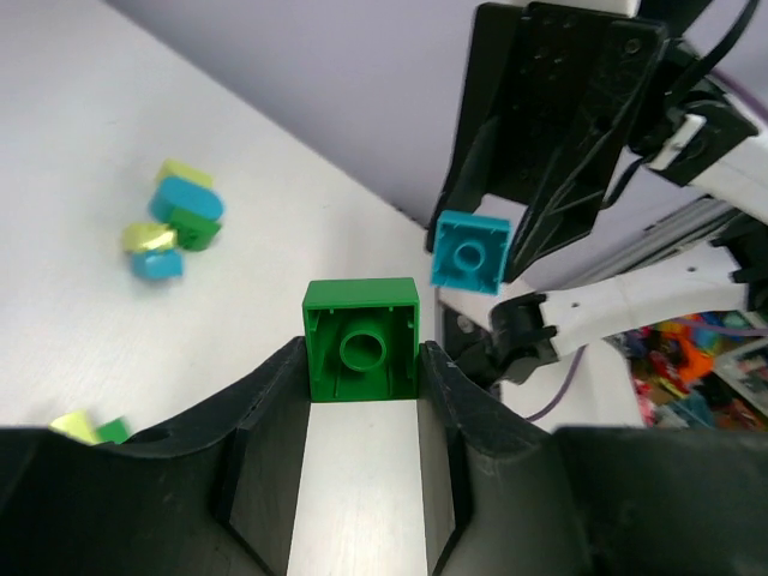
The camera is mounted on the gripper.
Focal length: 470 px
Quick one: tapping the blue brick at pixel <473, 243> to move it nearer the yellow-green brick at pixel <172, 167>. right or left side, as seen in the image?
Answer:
Right
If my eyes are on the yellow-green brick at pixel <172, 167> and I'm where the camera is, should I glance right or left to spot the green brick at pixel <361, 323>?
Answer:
Right
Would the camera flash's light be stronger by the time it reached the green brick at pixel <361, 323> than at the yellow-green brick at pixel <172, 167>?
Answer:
Yes
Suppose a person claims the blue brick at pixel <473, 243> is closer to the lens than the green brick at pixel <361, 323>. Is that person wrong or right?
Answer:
Wrong
